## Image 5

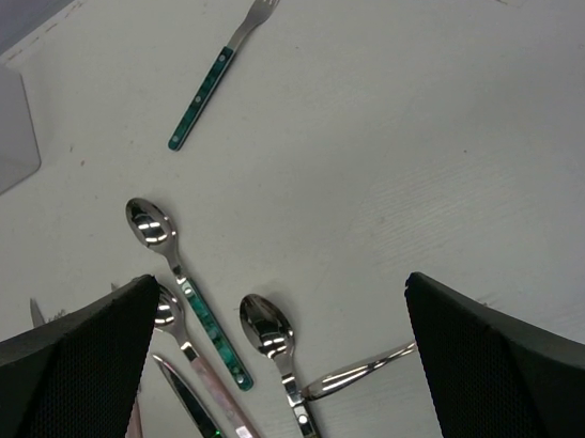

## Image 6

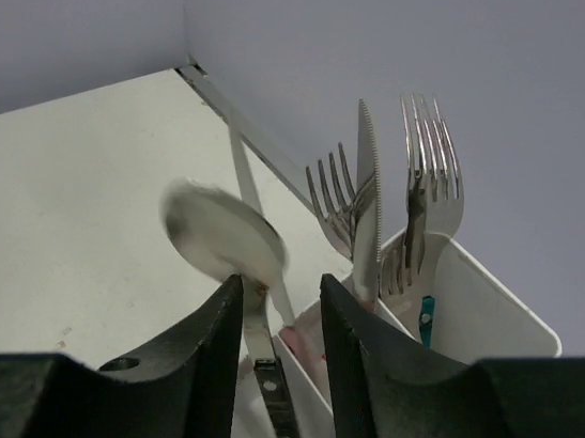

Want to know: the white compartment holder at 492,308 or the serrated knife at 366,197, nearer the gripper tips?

the serrated knife

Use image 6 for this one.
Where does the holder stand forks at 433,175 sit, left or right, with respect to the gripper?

right

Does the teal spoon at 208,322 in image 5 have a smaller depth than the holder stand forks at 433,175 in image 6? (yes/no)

no

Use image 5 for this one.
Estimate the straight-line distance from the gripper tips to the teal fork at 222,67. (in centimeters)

approximately 31.8 cm

